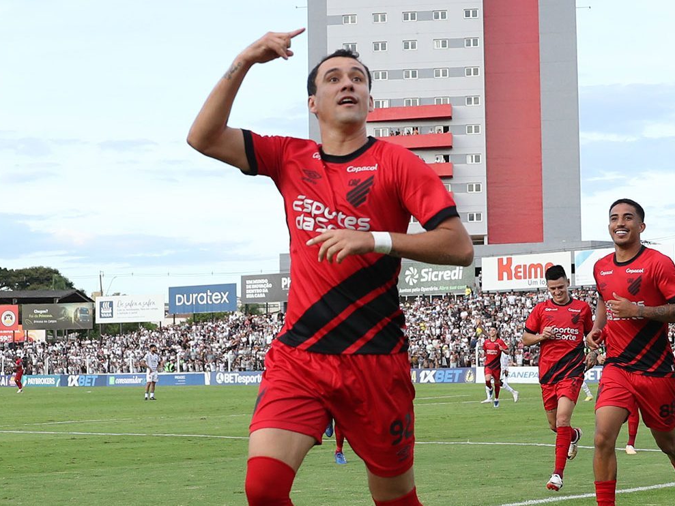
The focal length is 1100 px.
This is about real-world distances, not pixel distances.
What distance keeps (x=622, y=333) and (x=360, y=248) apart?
18.7 ft

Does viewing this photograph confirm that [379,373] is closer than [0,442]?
Yes

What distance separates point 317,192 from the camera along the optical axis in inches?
214

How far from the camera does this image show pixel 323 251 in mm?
4627

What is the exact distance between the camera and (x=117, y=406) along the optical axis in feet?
124

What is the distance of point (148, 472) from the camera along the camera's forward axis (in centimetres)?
1478

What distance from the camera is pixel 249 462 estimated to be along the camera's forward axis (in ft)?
17.0

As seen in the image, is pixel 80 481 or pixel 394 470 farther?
pixel 80 481

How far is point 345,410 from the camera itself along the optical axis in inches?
211

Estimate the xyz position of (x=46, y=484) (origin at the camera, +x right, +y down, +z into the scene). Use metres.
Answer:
(-3.59, 2.86, 13.62)

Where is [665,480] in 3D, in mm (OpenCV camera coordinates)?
(3651, 2531, 12154)

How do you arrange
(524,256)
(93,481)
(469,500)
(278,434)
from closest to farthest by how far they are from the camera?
1. (278,434)
2. (469,500)
3. (93,481)
4. (524,256)

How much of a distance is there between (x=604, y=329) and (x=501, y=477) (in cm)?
343

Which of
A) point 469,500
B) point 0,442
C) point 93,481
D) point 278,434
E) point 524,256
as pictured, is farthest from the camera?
point 524,256

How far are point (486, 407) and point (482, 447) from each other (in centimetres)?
1320

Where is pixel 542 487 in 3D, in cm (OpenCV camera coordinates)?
(222, 254, 1188)

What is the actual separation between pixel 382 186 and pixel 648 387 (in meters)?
5.17

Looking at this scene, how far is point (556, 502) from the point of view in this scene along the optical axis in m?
10.5

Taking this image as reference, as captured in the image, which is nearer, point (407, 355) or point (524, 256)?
point (407, 355)

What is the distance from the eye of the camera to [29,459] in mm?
17719

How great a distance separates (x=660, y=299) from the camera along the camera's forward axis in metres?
9.68

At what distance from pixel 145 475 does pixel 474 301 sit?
56.1m

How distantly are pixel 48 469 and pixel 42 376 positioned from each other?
59450mm
